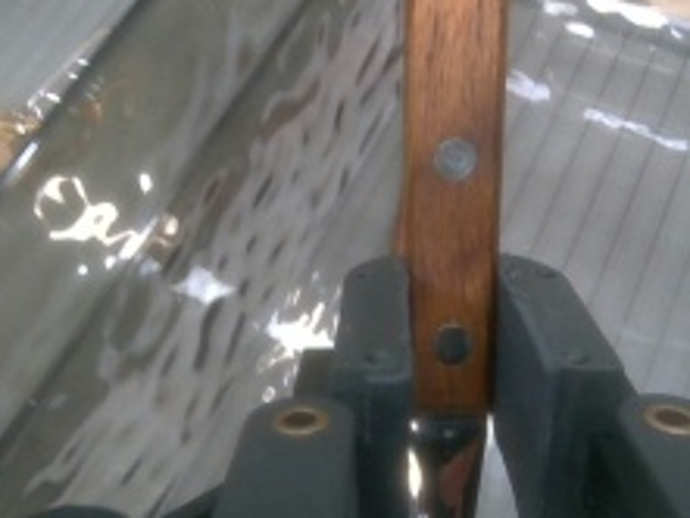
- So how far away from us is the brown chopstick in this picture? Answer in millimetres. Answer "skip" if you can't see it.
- skip
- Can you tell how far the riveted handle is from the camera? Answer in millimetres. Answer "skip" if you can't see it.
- approximately 80 mm
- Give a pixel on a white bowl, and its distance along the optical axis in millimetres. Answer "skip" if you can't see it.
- skip
